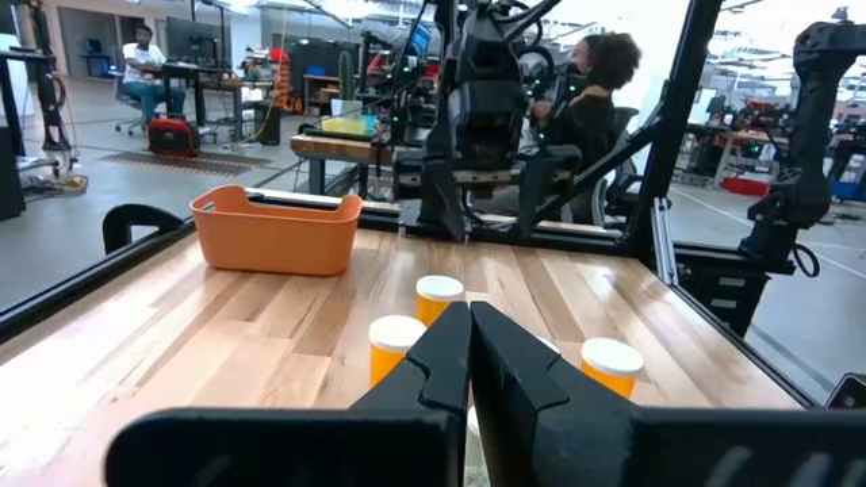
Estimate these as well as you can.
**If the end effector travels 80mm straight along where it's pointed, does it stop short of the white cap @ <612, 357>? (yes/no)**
Yes.

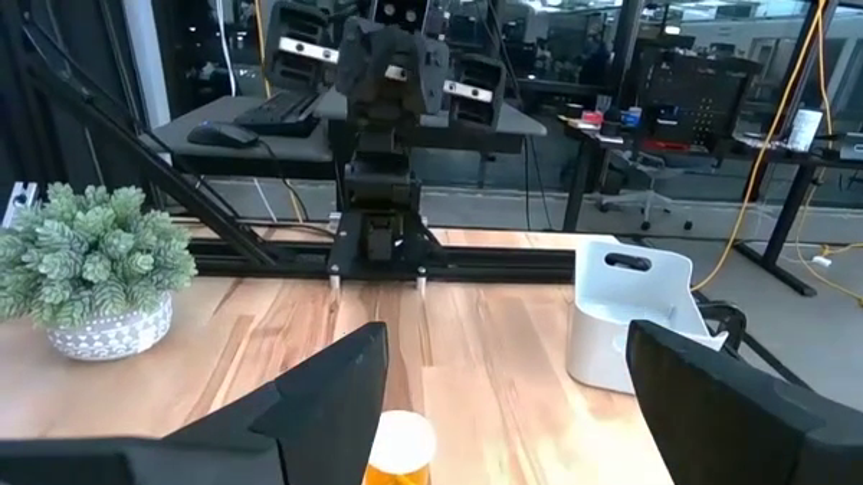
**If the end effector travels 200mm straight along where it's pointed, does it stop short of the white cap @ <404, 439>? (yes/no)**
No.

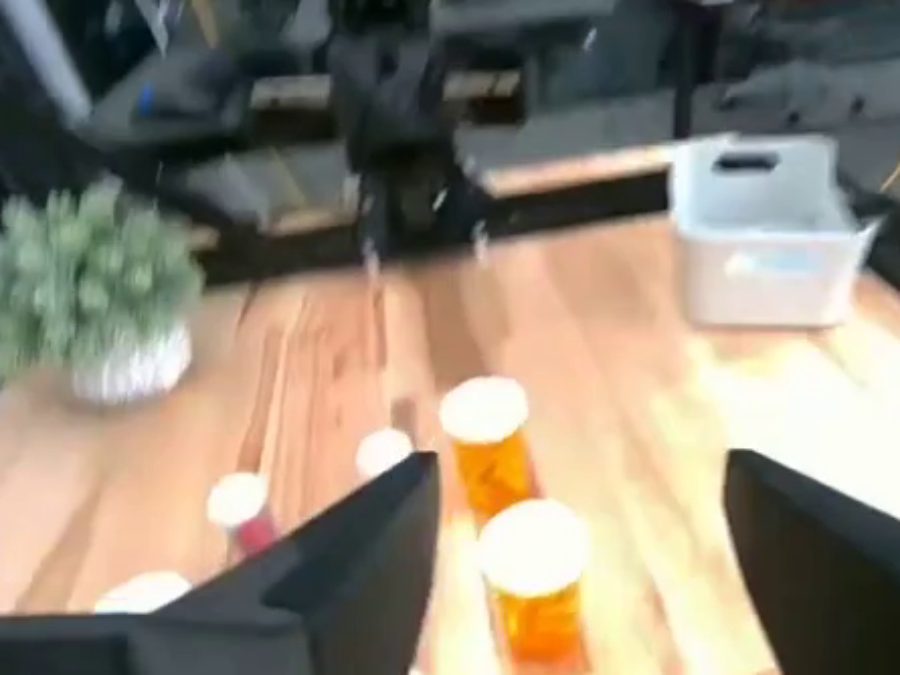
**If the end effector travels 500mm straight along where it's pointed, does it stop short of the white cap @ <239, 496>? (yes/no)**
No.

